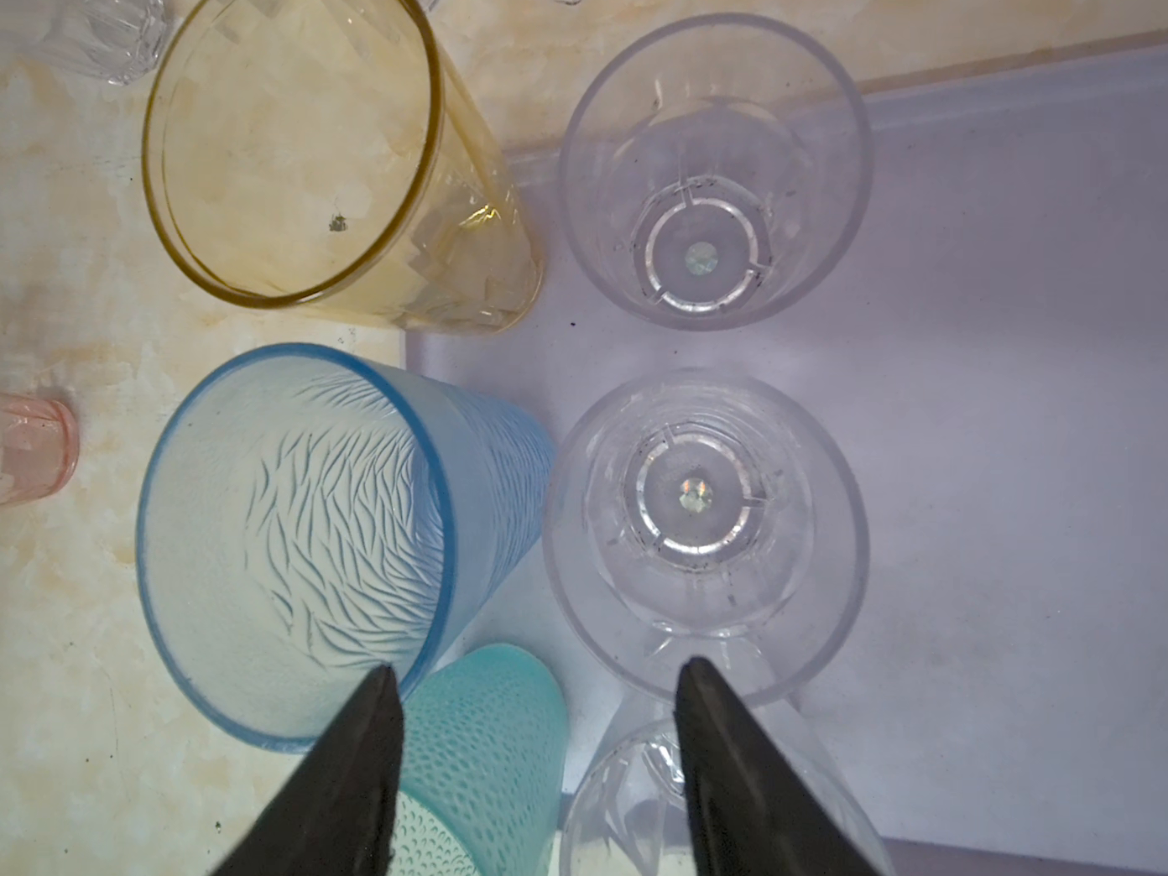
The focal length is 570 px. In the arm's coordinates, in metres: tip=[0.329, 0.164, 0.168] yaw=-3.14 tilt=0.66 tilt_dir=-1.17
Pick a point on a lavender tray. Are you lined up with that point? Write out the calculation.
Lavender tray: pixel (1107, 414)
Going straight down, the gripper lands at: (636, 544)
Gap right in the image ≈ 0.167 m
Gap up in the image ≈ 0.048 m
Image right, in the arm's axes = (cos(yaw), sin(yaw)) = (cos(-3.14), sin(-3.14)) = (-1.000, -0.002)
Image up, in the arm's axes = (-sin(yaw), cos(yaw)) = (0.002, -1.000)
Move = gap right × image right + gap up × image up = 0.167 × (-1.000, -0.002) + 0.048 × (0.002, -1.000) = (-0.167, -0.048) m
Target = tip + move = (0.329, 0.164) + (-0.167, -0.048) = (0.162, 0.116) m
Distance to move = √((-0.167)² + (-0.048)²) = 0.174 m
Lined up (within 0.02 m)? 0.174 ≥ 0.02, so no
